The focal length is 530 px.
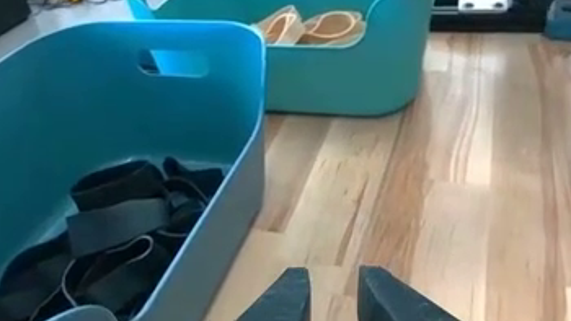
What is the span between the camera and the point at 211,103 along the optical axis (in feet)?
1.319

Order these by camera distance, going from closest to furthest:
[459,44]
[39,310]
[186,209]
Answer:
[39,310] → [186,209] → [459,44]

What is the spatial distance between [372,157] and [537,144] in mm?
127

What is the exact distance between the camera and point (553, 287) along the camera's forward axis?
0.300 m

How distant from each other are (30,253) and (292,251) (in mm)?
177

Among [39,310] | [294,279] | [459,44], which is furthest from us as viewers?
[459,44]

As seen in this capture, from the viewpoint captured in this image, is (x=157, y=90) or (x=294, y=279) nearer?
(x=294, y=279)

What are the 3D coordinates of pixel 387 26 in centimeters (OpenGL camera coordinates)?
(7.6, 9.9, -40.2)

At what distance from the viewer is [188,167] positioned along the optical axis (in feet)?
1.406

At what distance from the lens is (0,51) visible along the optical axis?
10.206ft

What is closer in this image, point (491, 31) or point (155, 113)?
point (155, 113)

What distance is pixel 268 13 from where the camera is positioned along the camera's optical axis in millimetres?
606

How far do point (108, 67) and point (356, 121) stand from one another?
0.685 feet

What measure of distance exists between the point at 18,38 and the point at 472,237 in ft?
11.398

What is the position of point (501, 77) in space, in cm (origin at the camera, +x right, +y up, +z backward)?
(20.2, 7.7, -49.8)

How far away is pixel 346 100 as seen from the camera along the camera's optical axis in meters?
0.456

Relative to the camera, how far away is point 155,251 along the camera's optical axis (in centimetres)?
29.2

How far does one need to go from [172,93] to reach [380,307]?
1.149 feet

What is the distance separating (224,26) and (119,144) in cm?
14.4

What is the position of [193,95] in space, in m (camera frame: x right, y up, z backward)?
(-0.069, 0.049, -0.405)

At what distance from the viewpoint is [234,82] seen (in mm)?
385

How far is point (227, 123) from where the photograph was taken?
1.332 feet
